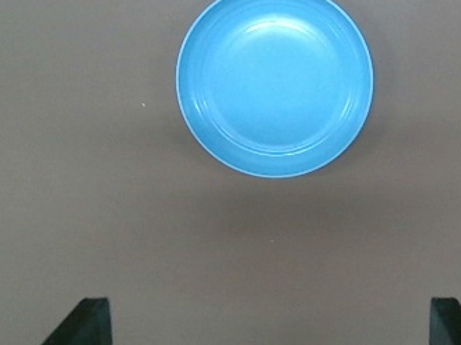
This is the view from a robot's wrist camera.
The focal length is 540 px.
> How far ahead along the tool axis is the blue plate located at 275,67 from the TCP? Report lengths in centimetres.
39.8
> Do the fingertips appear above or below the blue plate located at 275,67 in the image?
Below.
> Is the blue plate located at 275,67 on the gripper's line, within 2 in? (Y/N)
N.
